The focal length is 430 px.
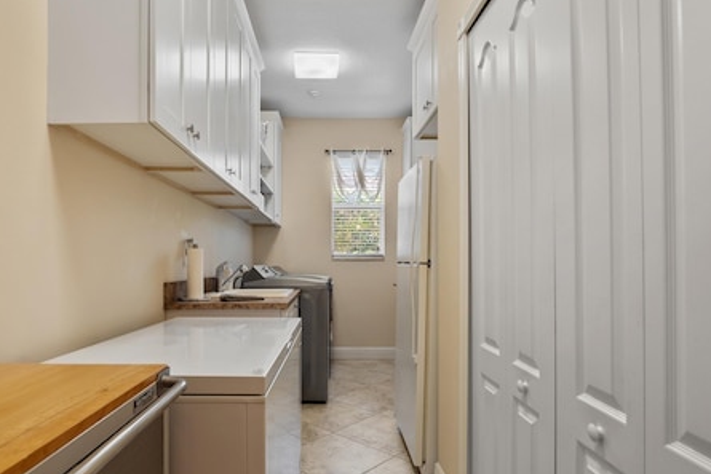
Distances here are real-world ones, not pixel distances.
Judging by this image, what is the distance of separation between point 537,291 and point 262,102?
13.0 ft

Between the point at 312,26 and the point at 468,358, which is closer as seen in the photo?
the point at 468,358

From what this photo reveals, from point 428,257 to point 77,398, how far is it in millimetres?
1793

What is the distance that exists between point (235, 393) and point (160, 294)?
1.23 m

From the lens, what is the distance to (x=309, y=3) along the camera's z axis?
285cm

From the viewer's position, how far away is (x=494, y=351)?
60.6 inches

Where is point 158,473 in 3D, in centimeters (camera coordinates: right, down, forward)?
(-47, 57, 96)

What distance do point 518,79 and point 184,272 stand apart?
191cm

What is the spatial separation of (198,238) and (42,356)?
62.6 inches

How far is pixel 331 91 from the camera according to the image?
423cm

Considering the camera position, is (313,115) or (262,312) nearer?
(262,312)

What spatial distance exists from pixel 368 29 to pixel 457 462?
283 centimetres

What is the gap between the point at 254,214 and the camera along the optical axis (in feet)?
12.5

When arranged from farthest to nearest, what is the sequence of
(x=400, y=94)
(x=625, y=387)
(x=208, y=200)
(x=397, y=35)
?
(x=400, y=94), (x=397, y=35), (x=208, y=200), (x=625, y=387)

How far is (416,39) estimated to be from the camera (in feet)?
9.43

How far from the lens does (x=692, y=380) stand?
728mm

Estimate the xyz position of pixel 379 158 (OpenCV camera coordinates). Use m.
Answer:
(0.26, -0.92, 5.08)

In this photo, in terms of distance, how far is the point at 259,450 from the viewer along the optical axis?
3.34 ft

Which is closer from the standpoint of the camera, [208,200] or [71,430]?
[71,430]

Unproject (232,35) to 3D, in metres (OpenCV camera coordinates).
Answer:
(-0.66, -1.06, 2.23)

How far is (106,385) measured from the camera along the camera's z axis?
75 cm

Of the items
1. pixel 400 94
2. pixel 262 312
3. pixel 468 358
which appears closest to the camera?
pixel 468 358

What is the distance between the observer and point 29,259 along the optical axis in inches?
44.1
